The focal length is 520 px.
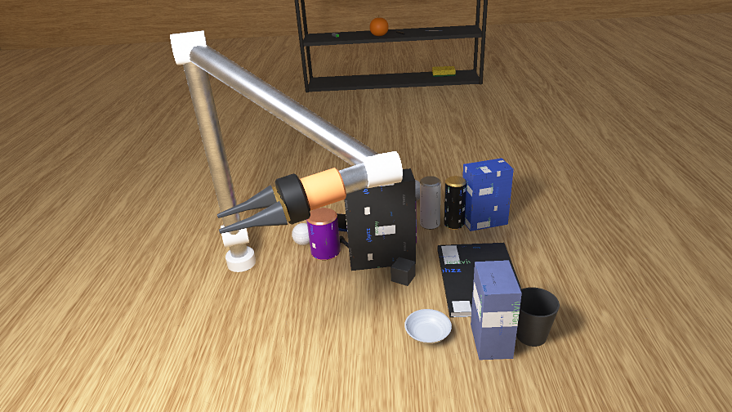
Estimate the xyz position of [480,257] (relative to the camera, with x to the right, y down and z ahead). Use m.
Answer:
(0.270, 0.120, 1.217)

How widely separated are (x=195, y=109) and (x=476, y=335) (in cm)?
68.6

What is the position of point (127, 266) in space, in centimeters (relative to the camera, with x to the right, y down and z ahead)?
(-59.3, 14.9, 128.9)

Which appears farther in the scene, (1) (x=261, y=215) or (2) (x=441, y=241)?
(2) (x=441, y=241)

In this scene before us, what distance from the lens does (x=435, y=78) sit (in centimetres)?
236.9

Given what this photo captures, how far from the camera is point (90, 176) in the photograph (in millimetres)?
1737

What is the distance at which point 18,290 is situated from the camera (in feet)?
4.032

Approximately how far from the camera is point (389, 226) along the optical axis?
1.168 m

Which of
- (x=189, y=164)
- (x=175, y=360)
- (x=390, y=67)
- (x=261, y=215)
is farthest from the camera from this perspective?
(x=390, y=67)

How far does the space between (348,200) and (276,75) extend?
5.461 feet

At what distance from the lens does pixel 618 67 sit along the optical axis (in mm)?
2410

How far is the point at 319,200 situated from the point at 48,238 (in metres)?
1.012

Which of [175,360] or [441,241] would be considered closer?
[175,360]

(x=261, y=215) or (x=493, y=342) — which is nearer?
(x=261, y=215)

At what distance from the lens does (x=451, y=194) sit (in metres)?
1.291

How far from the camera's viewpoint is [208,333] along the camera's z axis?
1.070 metres

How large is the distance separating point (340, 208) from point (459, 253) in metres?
0.394

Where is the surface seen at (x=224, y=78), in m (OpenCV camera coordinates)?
(-0.244, -0.219, 0.891)

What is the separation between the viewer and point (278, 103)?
86.5 centimetres

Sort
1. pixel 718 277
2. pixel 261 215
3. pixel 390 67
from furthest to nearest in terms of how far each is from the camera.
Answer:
pixel 390 67 > pixel 718 277 > pixel 261 215

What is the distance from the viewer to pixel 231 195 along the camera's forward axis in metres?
1.130

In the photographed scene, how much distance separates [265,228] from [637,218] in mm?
977

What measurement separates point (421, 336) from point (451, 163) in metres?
0.775
